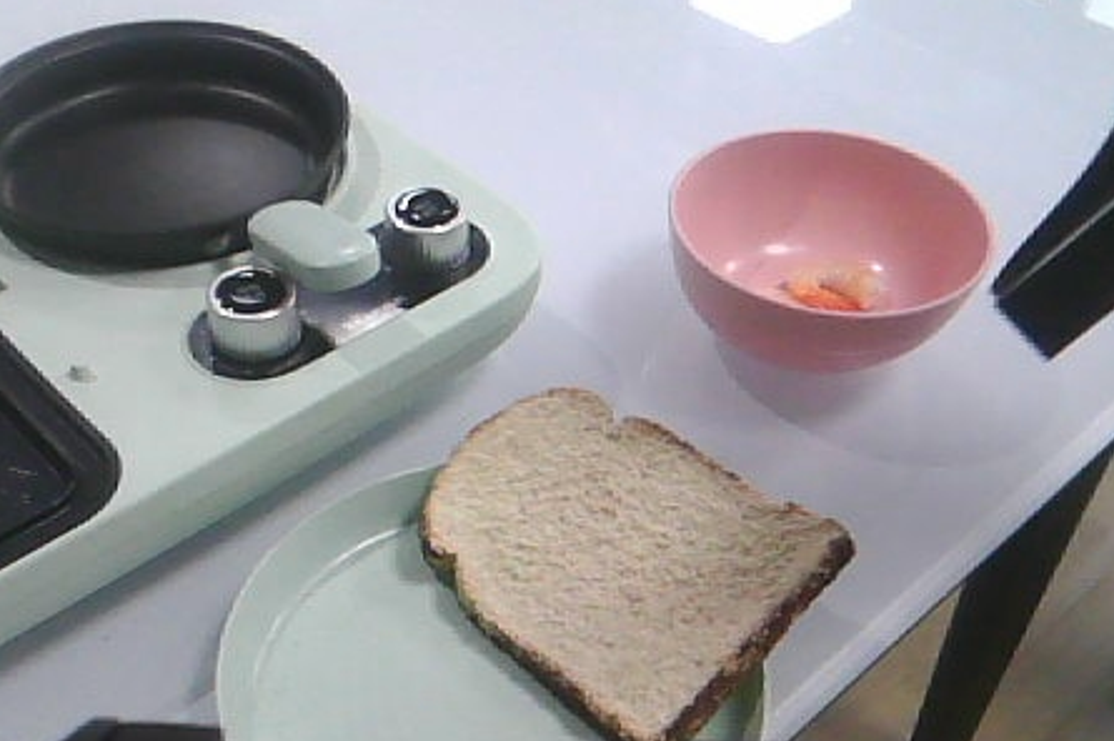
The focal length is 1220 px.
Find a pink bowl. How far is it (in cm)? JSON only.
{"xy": [772, 209], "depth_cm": 58.0}
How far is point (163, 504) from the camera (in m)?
0.423
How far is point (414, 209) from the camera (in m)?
0.489
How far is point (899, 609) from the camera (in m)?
0.465
